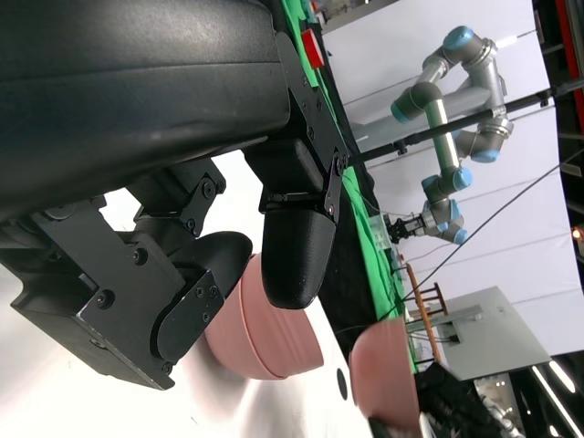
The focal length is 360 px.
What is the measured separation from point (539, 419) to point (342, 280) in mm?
4194

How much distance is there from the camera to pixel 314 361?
0.293 m

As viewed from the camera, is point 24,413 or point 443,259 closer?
point 24,413

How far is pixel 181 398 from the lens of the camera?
259 mm

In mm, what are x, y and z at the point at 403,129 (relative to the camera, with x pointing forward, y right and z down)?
(1702, 503, -424)

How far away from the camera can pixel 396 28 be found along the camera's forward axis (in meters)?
1.803

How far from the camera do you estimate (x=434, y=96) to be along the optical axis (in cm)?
138.8

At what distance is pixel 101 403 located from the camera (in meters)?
0.202

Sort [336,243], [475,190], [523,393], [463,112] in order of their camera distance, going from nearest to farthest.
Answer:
1. [336,243]
2. [463,112]
3. [475,190]
4. [523,393]

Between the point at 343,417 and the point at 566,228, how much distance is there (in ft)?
6.838

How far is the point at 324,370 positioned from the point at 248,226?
0.301 metres

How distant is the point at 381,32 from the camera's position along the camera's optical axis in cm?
181.6

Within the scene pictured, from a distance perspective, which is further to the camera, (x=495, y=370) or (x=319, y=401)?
(x=495, y=370)

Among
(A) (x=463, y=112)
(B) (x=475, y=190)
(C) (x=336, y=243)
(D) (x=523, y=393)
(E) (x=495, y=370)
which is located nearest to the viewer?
(C) (x=336, y=243)

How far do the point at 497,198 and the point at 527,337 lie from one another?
885 mm

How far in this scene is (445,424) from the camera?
1.013 feet

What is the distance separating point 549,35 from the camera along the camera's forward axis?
3.647 metres

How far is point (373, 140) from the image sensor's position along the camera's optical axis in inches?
68.94

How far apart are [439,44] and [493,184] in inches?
32.77

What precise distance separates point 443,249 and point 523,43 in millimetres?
1132

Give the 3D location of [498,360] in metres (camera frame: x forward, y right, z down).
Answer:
(1.432, 0.805, 0.568)

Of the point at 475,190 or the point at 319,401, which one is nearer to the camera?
the point at 319,401

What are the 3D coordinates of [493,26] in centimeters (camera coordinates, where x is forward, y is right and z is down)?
(175.3, 96.1, -94.2)
